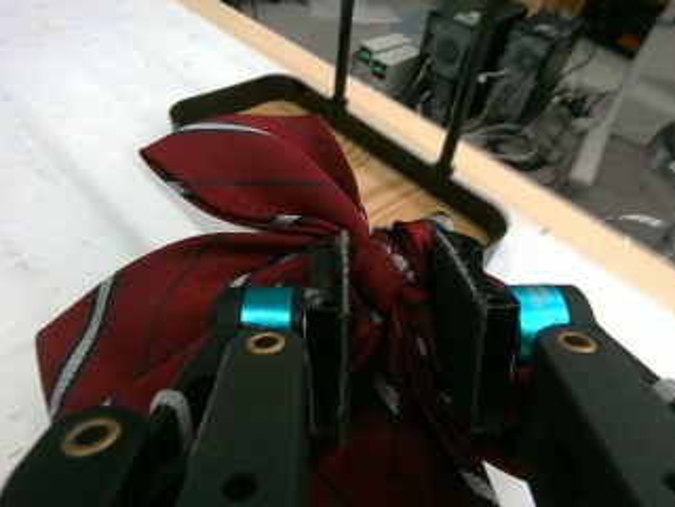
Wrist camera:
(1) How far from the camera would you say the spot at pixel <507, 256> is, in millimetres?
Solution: 267 millimetres
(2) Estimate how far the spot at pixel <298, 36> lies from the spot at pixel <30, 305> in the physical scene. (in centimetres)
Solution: 205.5 centimetres
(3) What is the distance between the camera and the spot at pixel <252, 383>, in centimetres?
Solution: 6.1 centimetres
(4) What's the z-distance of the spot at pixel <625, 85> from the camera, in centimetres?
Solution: 144.2 centimetres
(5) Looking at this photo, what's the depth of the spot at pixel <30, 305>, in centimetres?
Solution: 20.9 centimetres
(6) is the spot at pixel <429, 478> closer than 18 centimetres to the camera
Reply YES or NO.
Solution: YES
